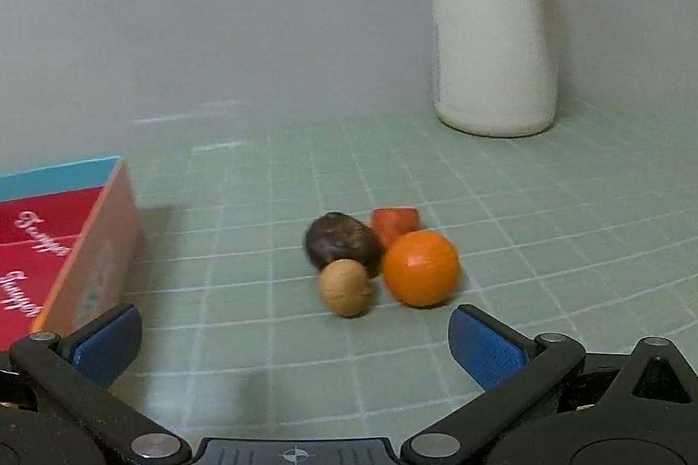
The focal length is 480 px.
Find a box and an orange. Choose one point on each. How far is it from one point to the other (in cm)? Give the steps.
Box: pixel (93, 257), depth ≈ 22.5 cm
Orange: pixel (421, 268), depth ≈ 21.8 cm
Gap across the image ≈ 16.2 cm
Depth gap = 22.5 − 21.8 = 0.7 cm
Straight-line distance = √(gap across the image² + depth gap²) = √(16.2² + 0.7²) = 16.2 cm
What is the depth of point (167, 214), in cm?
35.9
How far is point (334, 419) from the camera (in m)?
0.177
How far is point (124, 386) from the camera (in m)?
0.202
